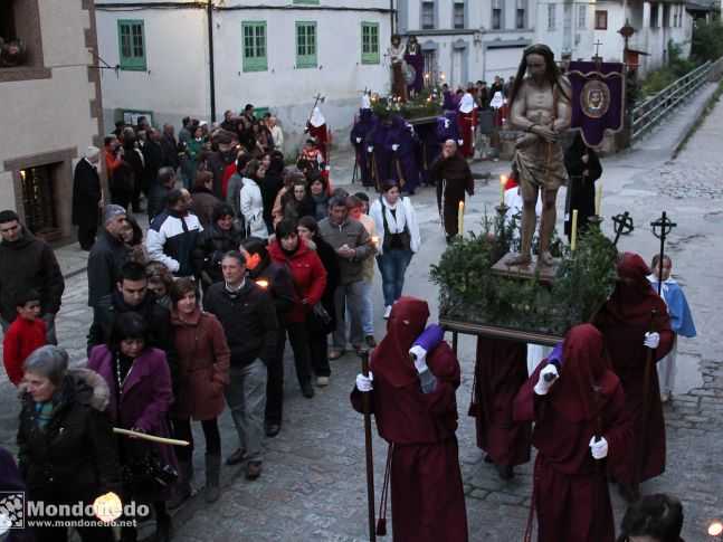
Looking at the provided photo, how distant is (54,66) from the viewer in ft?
50.8

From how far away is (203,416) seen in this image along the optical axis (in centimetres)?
716

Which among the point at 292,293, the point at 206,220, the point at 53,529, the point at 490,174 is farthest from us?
the point at 490,174

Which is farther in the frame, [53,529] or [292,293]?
[292,293]

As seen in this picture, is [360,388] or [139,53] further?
[139,53]

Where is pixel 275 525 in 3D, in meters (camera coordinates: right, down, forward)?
(-0.64, 1.89, 7.06)

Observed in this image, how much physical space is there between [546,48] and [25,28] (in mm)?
10685

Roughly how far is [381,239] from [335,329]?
1.35 meters

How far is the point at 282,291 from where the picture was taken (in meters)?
8.42

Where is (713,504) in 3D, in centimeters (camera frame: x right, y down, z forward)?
(265, 176, 714)

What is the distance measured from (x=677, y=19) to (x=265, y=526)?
57.9 metres

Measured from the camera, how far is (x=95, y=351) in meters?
6.46

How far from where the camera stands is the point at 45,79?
15295mm

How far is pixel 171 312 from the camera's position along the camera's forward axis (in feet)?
23.1

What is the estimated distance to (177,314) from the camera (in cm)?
700

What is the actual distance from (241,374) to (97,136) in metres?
10.0

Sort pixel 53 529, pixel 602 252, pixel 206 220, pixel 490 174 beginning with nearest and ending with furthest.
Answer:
pixel 53 529, pixel 602 252, pixel 206 220, pixel 490 174

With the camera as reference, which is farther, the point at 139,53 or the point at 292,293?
the point at 139,53

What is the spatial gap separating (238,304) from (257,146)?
1004cm

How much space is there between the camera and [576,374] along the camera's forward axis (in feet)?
18.8

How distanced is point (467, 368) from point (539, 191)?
3028 millimetres

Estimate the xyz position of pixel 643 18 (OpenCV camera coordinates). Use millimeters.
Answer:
(14582, -13078, 49217)

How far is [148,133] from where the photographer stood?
18.0 metres
